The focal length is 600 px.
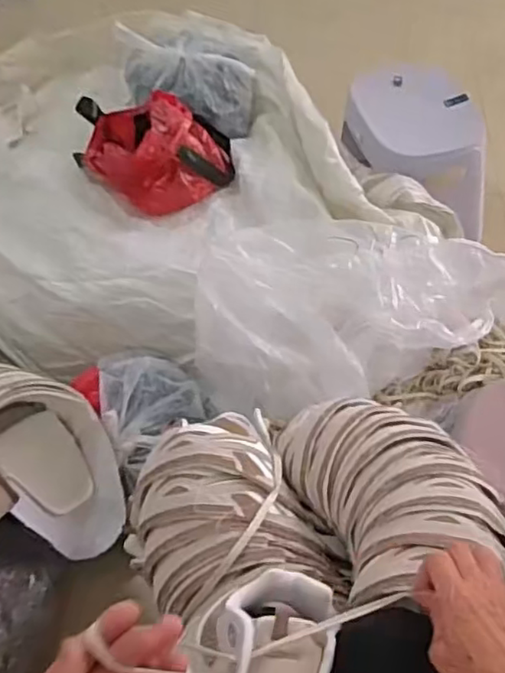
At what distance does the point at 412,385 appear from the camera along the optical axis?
0.936 m

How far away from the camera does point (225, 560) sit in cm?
58.5

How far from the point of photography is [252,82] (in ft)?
4.100

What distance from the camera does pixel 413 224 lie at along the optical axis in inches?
39.18

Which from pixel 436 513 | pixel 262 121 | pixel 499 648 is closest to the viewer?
pixel 499 648

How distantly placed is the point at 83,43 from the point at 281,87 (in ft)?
1.879

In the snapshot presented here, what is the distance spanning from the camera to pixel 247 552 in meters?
0.587

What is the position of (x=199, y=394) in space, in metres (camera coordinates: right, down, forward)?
(-0.068, 0.095, 0.972)

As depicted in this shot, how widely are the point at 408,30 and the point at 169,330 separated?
5.104ft

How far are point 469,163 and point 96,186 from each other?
653 millimetres

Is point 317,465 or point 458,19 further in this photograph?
point 458,19

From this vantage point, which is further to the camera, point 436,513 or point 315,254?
point 315,254

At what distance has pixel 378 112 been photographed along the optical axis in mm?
1098

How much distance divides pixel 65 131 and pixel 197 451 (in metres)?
0.848

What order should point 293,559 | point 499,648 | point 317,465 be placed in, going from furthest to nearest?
point 317,465
point 293,559
point 499,648

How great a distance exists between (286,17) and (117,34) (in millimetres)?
1043

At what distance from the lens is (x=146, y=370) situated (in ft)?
3.222

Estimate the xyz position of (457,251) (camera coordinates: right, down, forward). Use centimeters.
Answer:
(31.0, -12.5, 85.5)

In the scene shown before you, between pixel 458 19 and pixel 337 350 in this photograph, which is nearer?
pixel 337 350

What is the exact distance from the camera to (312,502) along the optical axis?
0.654m

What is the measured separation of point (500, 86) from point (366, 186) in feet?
2.938

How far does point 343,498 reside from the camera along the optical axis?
0.622 m

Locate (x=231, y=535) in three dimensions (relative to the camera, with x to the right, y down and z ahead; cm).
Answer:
(-1.3, 19.8, 59.3)
